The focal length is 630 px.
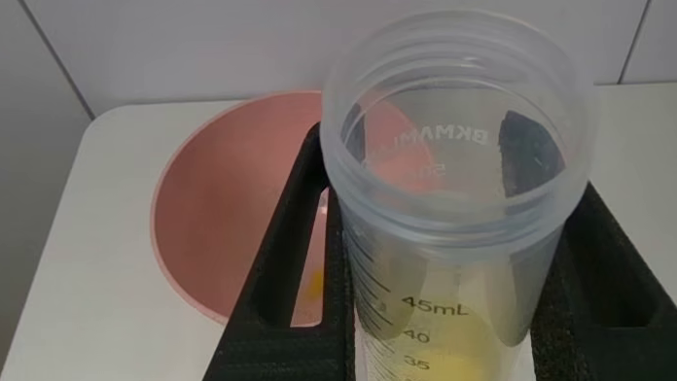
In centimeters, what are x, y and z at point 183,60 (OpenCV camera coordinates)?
(-10.8, -9.1, 44.3)

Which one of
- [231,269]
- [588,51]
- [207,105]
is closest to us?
[231,269]

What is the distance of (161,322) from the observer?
15.35 inches

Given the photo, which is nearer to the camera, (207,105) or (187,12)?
(187,12)

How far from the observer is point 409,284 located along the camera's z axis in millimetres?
90

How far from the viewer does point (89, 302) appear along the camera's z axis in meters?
0.40

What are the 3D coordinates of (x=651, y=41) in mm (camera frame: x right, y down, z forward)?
(218, -104, 417)

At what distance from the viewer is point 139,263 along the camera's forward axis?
1.353 feet

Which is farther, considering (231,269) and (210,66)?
(210,66)

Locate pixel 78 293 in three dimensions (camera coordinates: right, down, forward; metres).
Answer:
(-0.161, 0.063, 0.404)

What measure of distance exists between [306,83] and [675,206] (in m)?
0.27

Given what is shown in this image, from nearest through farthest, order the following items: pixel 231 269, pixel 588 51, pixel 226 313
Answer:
pixel 226 313 < pixel 231 269 < pixel 588 51

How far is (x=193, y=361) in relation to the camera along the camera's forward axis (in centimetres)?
37.4

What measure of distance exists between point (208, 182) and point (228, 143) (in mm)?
26

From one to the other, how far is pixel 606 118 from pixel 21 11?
0.40 meters

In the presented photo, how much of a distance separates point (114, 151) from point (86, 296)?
0.11m

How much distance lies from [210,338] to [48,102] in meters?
0.23

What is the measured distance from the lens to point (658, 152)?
41.6 centimetres

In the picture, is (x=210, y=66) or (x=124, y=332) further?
(x=210, y=66)

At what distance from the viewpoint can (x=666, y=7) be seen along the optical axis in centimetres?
39.2

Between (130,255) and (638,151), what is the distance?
1.138 feet

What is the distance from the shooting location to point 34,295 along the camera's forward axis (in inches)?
16.00

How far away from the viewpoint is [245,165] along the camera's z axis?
1.281ft
